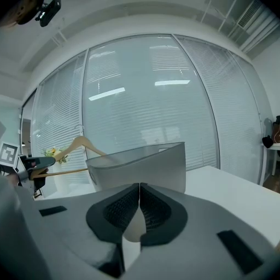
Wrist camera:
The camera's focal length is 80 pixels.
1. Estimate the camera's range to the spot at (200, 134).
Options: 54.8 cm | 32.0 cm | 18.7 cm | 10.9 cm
54.8 cm
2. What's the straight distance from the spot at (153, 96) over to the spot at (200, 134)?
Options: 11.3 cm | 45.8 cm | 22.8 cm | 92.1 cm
45.8 cm
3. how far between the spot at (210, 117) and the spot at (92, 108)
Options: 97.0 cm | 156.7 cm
97.0 cm
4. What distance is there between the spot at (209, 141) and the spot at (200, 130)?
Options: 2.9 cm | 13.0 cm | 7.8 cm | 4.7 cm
13.0 cm
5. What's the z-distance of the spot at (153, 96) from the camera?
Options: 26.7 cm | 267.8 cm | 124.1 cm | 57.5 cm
57.5 cm
